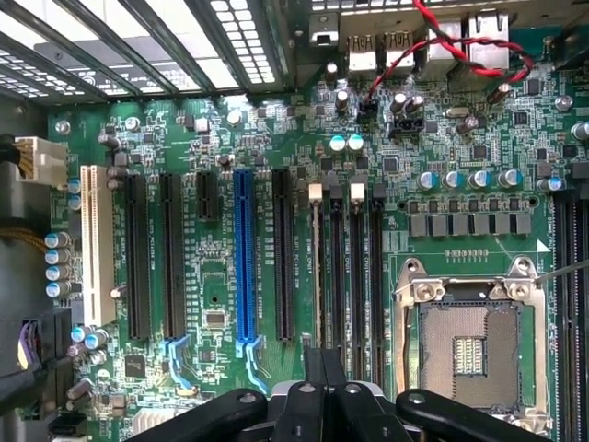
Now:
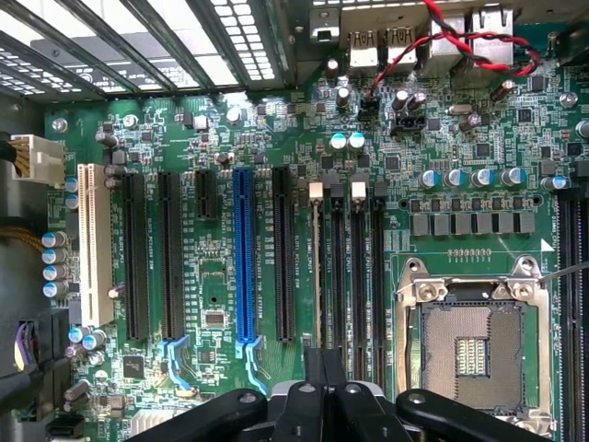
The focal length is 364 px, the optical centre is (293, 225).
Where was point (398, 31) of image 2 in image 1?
[396, 35]
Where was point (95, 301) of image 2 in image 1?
[97, 301]
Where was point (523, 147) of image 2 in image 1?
[519, 149]
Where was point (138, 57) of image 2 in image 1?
[140, 60]
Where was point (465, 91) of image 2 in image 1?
[462, 94]
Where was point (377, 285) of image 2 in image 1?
[376, 286]
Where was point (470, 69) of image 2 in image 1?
[467, 73]
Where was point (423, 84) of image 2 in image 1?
[421, 87]
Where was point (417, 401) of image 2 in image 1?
on the gripper
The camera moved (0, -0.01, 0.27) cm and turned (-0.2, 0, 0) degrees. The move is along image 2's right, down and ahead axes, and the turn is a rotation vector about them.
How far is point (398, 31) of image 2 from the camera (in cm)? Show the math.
Same point in image 1: (396, 35)
Lens distortion: small
With the camera's turn undone = (396, 35) rotated by (0.2, 0, 0) degrees = (396, 33)
Parallax in x = 396 - 398 = -2 px, too small to triangulate
Depth by eye ≈ 17.1 cm
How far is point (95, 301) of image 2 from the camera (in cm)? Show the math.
Same point in image 1: (97, 301)
Lens distortion: small
With the camera's turn undone = (97, 301) rotated by (0.2, 0, 0) degrees = (97, 300)
Parallax in x = 97 - 95 = 2 px, too small to triangulate
Depth by eye ≈ 18.9 cm
